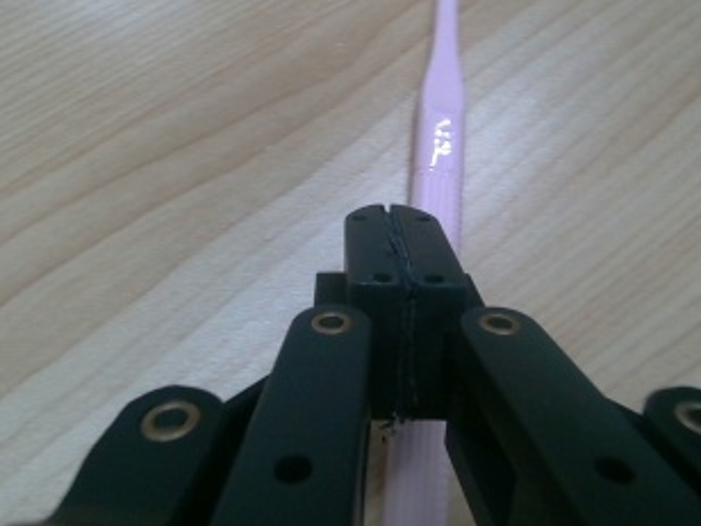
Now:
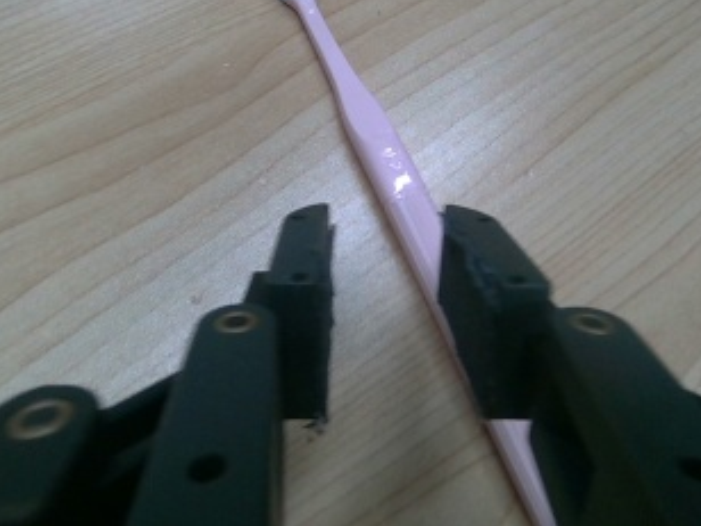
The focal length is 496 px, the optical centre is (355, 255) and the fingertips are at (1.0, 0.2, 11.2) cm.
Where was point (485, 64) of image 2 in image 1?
[599, 30]
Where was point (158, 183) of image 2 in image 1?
[285, 161]
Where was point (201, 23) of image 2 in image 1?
[310, 7]
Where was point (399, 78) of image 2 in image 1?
[513, 48]
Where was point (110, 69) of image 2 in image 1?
[229, 55]
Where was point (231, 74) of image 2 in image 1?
[345, 53]
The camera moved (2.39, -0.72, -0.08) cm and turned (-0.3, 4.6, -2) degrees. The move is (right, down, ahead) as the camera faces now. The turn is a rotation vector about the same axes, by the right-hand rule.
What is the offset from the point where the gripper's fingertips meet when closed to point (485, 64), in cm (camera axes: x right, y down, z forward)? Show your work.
Same point in image 1: (599, 30)
Lens distortion: small
Corrected for the turn = (599, 30) rotated by (0.3, -4.6, 2) degrees = (559, 43)
Disparity in x = 559 - 485 = 74 px
Pixels from centre = 559 - 355 = 204 px
Depth = (focal length * move right - pixels from centre * move ahead) / disparity = (496 * 2.39 - 204 * (-0.08)) / 74 = (1185.44 - (-16.32)) / 74 = 1201.76 / 74 = 16.2 cm
Right of the camera = (x - centre x) * depth / focal length = (485 - 355) * 16.2 / 496 = 4.2 cm
Down from the camera = (y - centre y) * depth / focal length = (64 - 255) * 16.2 / 496 = -6.2 cm
Offset = (right, down, depth) - fingertips = (4.2, -6.2, 16.2) - (1.0, 0.2, 11.2) = (3.2, -6.4, 5.0) cm
Between the fingers? no
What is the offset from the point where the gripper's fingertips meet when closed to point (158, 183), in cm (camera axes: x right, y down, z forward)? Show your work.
Same point in image 1: (285, 161)
Lens distortion: small
Corrected for the turn = (285, 161) rotated by (0.3, -4.6, 2) degrees = (247, 154)
Disparity in x = 247 - 158 = 89 px
Pixels from centre = 247 - 355 = -108 px
Depth = (focal length * move right - pixels from centre * move ahead) / disparity = (496 * 2.39 - (-108) * (-0.08)) / 89 = (1185.44 - 8.64) / 89 = 1176.8 / 89 = 13.2 cm
Right of the camera = (x - centre x) * depth / focal length = (158 - 355) * 13.2 / 496 = -5.2 cm
Down from the camera = (y - centre y) * depth / focal length = (183 - 255) * 13.2 / 496 = -1.9 cm
Offset = (right, down, depth) - fingertips = (-5.2, -1.9, 13.2) - (1.0, 0.2, 11.2) = (-6.2, -2.1, 2.0) cm
Between the fingers? no
